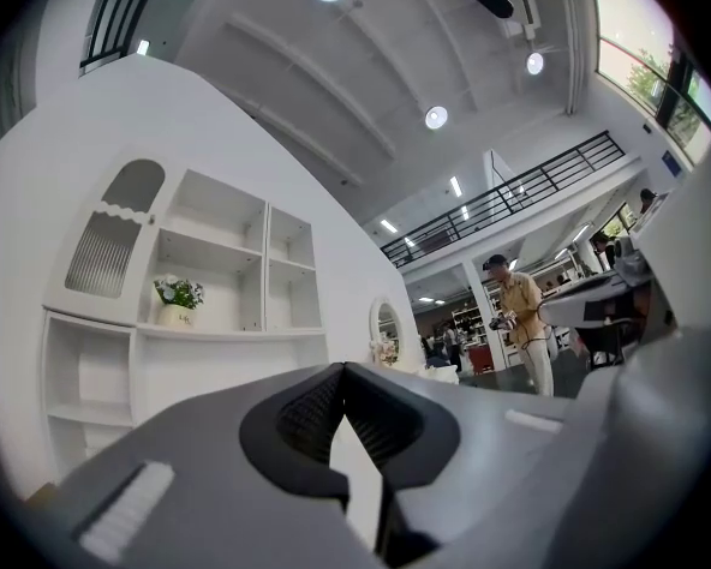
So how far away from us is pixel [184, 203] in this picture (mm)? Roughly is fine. About 596 mm from the camera.
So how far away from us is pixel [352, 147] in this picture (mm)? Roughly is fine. About 4362 mm from the camera.
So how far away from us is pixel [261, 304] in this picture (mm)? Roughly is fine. About 608 mm from the camera.
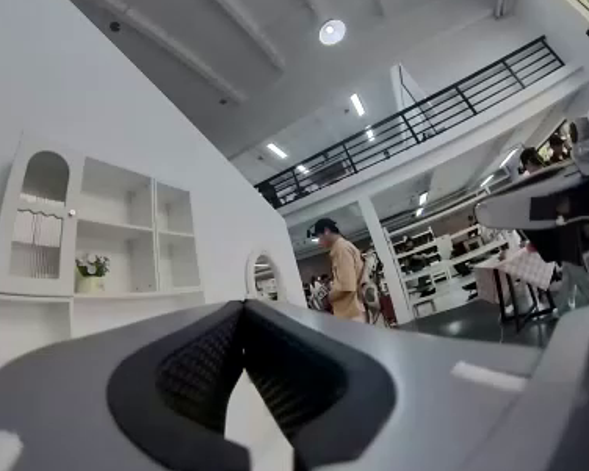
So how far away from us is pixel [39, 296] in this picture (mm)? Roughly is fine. About 514 mm from the camera.
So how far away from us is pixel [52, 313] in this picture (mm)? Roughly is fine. About 666 mm from the camera.
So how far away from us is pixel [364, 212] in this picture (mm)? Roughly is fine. About 4639 mm from the camera.
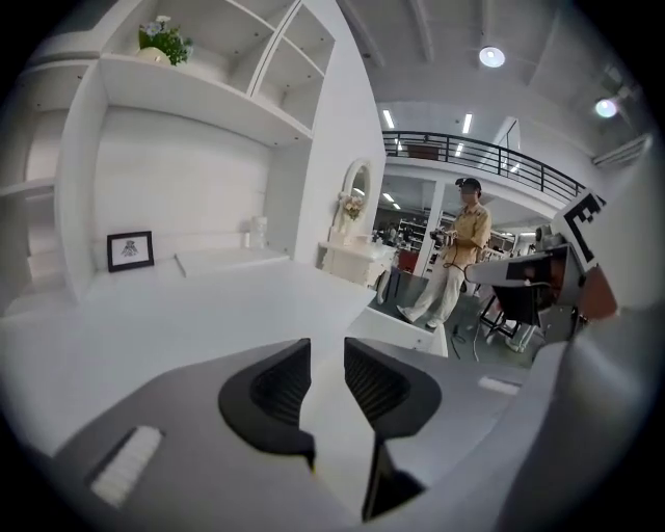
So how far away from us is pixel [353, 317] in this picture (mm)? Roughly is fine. About 343 mm from the camera.
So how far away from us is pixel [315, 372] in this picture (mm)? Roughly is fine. About 312 mm from the camera.
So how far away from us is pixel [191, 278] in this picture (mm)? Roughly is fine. About 341 mm from the camera.
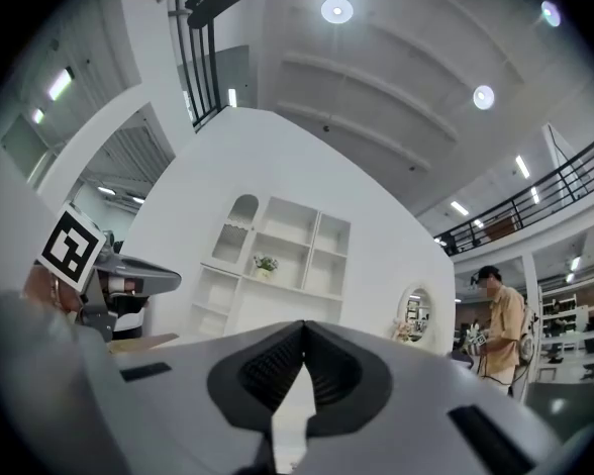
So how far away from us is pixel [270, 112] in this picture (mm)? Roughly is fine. About 2033 mm from the camera.
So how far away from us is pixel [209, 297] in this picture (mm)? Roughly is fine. About 1031 mm from the camera.
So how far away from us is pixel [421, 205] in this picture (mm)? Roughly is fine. About 4718 mm from the camera.
